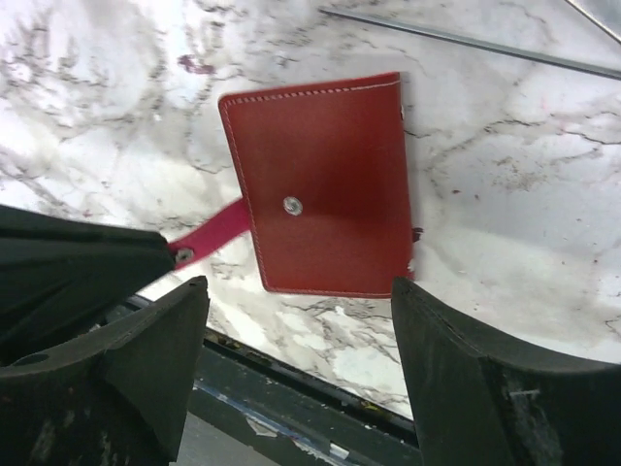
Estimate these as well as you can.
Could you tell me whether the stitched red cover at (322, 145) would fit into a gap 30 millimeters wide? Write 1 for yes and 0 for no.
0
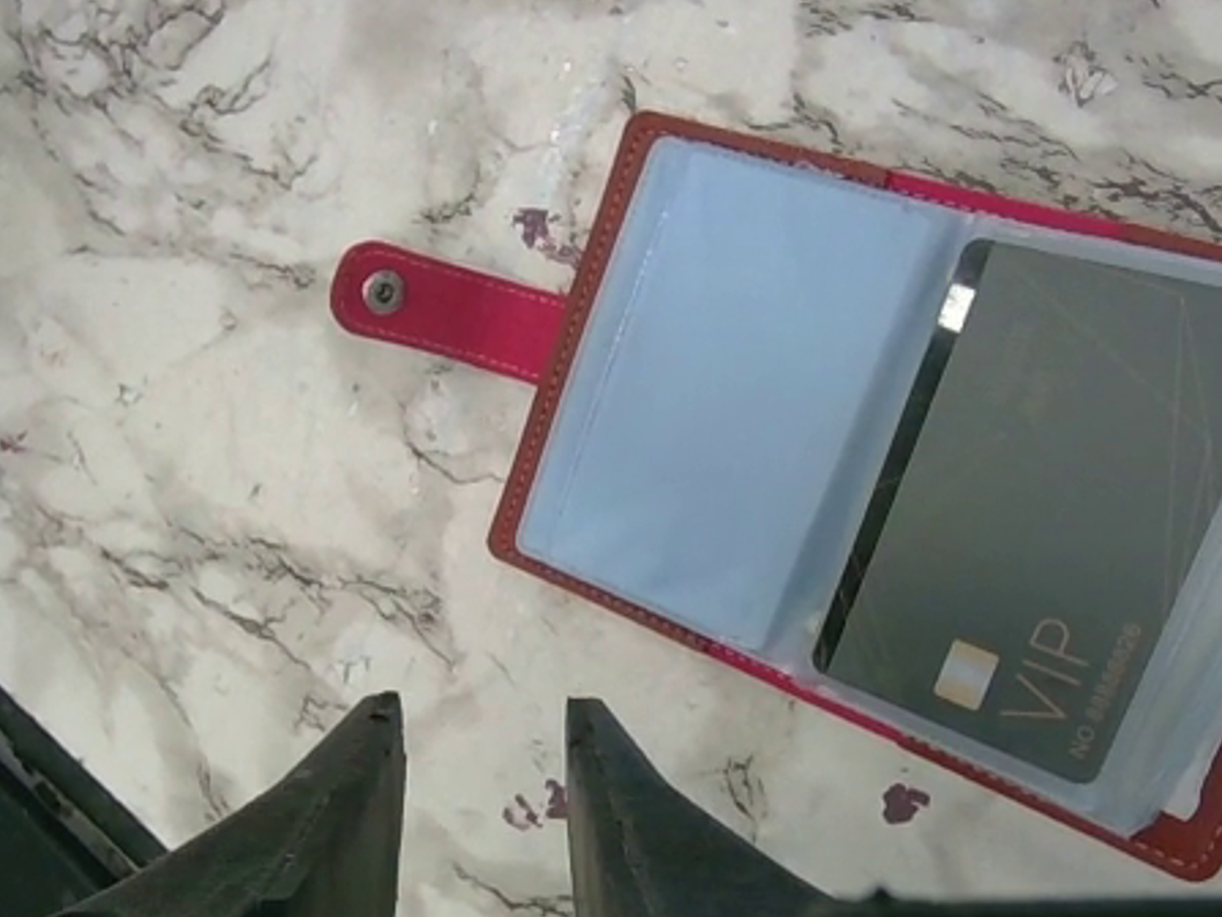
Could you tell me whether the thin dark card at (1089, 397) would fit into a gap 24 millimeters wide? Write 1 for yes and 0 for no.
0
